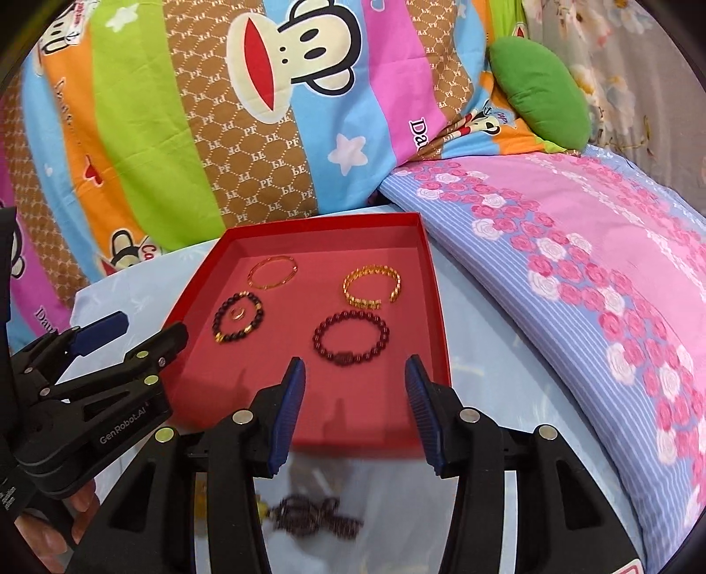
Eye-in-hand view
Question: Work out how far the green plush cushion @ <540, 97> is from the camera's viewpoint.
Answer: about 15.5 in

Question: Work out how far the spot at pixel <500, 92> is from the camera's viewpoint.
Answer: about 18.1 in

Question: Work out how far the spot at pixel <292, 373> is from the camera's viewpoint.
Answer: about 4.1 in

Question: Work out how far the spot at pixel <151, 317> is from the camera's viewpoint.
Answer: about 11.6 in

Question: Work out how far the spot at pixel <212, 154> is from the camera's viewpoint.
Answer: about 11.7 in

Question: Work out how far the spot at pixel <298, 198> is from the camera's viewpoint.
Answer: about 14.1 in

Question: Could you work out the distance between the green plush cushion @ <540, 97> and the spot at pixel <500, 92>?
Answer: about 4.2 in

